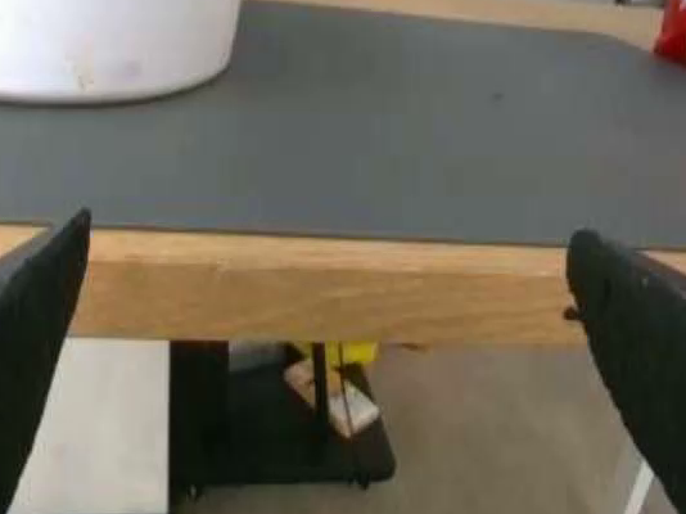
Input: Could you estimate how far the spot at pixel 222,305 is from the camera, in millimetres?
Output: Approx. 208 millimetres.
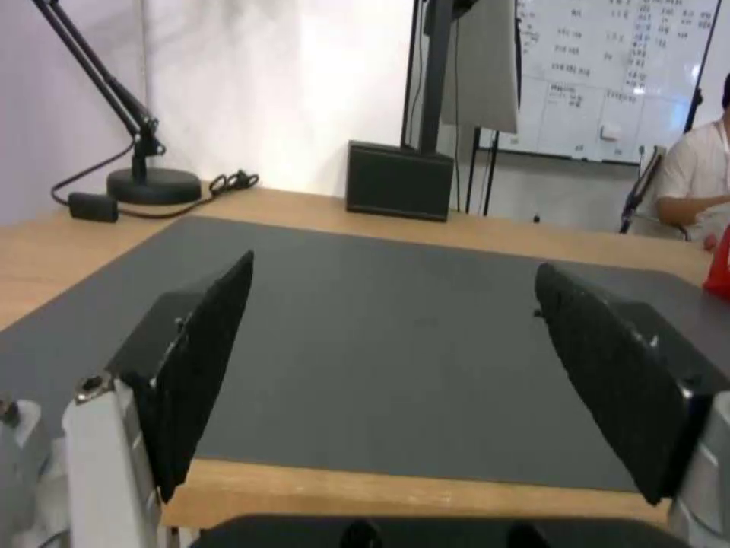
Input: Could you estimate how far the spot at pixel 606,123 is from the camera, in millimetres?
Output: Approx. 2720 millimetres.
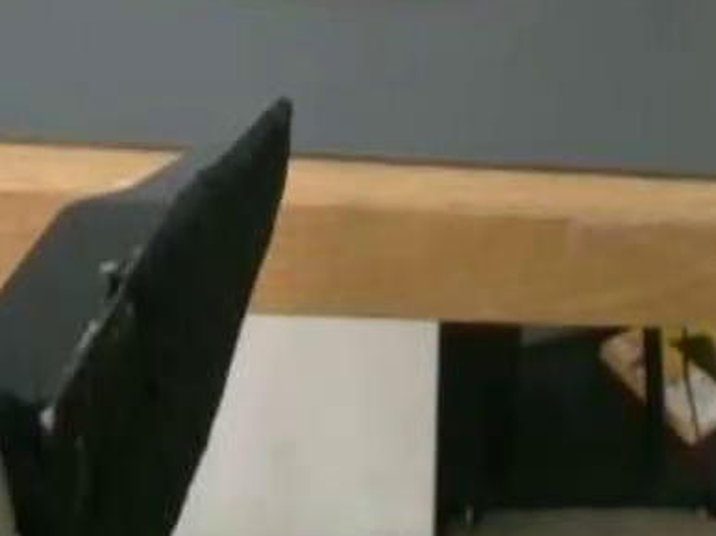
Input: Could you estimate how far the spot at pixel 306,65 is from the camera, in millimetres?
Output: Approx. 251 millimetres.
